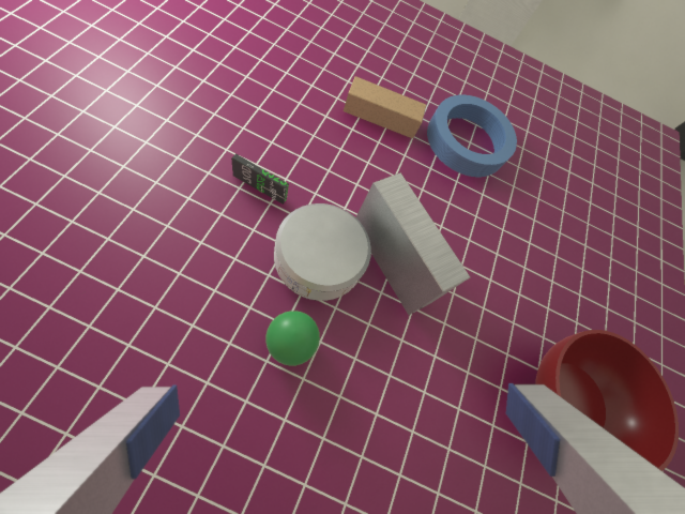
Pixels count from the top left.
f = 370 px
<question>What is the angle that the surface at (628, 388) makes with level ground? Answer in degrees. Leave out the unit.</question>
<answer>63</answer>
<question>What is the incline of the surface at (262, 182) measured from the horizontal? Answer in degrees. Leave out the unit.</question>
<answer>89</answer>
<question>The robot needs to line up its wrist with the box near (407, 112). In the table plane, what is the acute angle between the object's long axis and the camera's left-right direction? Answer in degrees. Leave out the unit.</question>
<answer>16</answer>
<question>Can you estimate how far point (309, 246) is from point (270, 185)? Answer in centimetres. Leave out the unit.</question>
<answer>8</answer>
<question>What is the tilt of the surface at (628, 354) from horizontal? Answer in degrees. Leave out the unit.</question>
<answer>85</answer>
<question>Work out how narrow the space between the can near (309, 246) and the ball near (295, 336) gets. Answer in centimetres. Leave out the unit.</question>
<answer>2</answer>
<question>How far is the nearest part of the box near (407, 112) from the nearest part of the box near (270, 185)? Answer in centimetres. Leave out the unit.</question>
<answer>14</answer>
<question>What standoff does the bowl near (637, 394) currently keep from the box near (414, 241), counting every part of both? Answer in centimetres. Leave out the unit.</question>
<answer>10</answer>
